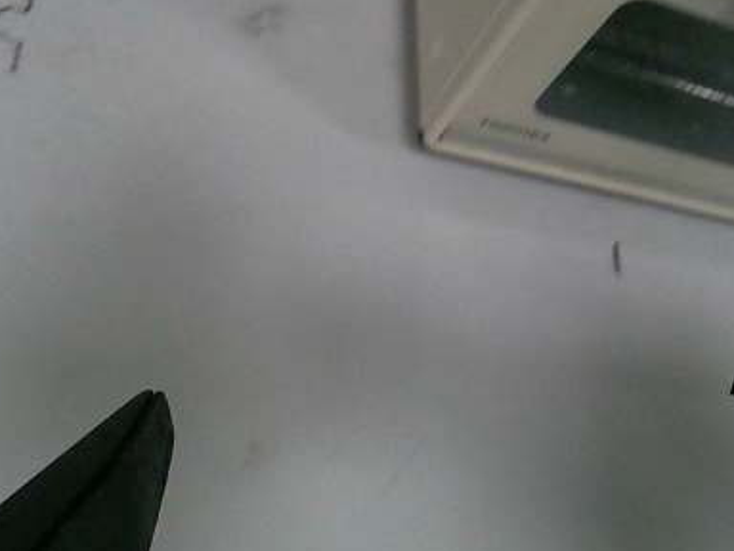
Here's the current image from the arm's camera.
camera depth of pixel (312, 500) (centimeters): 32.1
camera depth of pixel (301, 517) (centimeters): 31.6
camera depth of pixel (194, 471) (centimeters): 31.1
